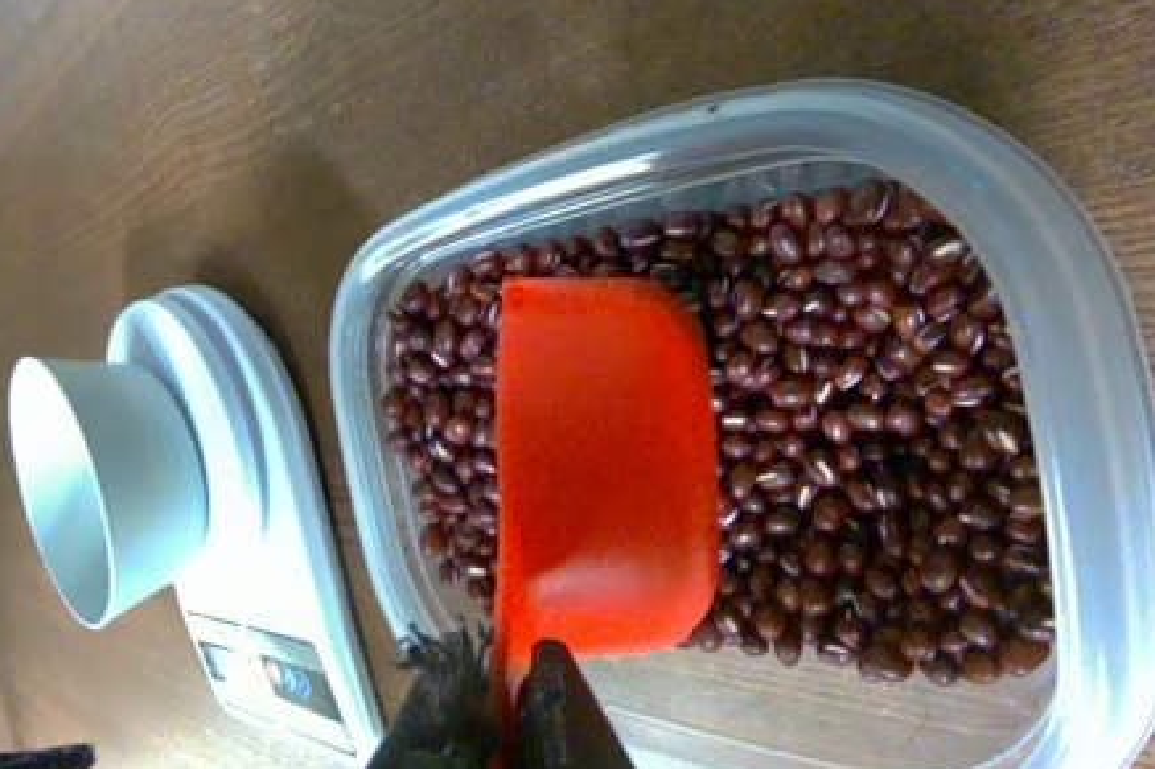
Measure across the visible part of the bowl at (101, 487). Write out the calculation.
Actual size ~ 10.0 cm
Edge pixels: (72, 361), (149, 592)
Apparent size = sqrt((149 - 72)**2 + (592 - 361)**2) = 243 px
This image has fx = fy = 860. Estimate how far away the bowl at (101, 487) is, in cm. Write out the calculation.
Distance = focal length * actual size / apparent size = 860 * 10.0 / 243 = 35.4 cm
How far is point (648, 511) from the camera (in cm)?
11.6
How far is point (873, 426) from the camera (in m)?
0.16
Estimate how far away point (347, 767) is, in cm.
40.9
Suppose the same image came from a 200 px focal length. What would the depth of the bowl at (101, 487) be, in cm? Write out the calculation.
Distance = focal length * actual size / apparent size = 200 * 10.0 / 243 = 8.2 cm
